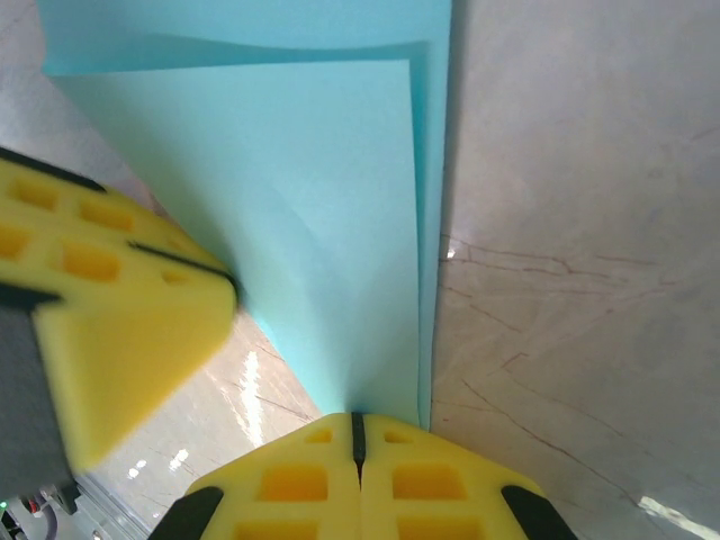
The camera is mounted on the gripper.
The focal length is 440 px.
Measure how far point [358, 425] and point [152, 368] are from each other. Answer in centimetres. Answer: 3.9 cm.
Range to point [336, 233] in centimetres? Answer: 7.3 cm.
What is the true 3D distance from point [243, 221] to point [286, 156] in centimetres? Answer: 1.9 cm.
